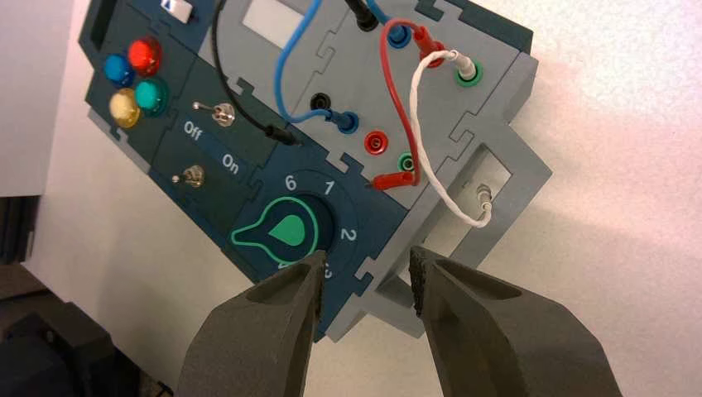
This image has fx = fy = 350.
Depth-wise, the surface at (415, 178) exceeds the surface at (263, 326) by 10.8 cm.
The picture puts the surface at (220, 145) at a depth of 25.9 cm.
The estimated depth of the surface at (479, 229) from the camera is 18.5 cm.
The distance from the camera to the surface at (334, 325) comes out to 22.4 cm.
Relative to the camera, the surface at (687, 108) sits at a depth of 21.4 cm.
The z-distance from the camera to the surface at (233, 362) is 6.9 cm.
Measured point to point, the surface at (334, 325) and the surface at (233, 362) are 16.4 cm apart.
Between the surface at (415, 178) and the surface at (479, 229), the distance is 4.4 cm.
